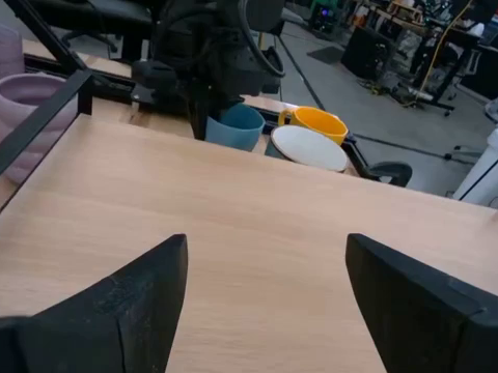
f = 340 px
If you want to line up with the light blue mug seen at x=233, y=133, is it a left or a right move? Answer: Left.
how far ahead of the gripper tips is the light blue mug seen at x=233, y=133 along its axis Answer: 12.3 inches.
